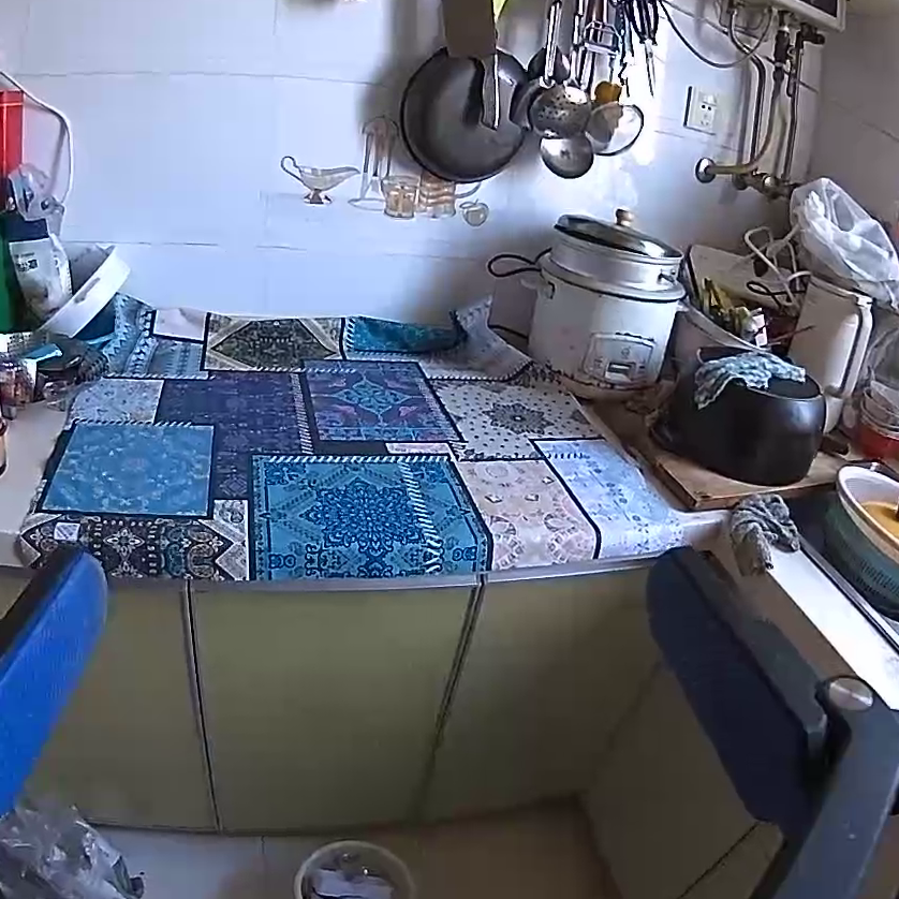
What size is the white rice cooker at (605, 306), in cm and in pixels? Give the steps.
True size ≈ 27.7 cm
Edge pixels: (600, 220), (611, 396)
Size in the image = sqrt((611 - 600)^2 + (396 - 220)^2) = 176 px
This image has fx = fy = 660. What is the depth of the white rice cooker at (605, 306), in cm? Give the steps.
Distance = focal length * true size / size in the image = 660 * 27.7 / 176 = 103.9 cm
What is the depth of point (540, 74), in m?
0.974
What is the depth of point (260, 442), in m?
0.826
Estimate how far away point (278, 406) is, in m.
0.924
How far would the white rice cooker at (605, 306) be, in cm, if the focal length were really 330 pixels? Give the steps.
Distance = focal length * true size / size in the image = 330 * 27.7 / 176 = 51.9 cm
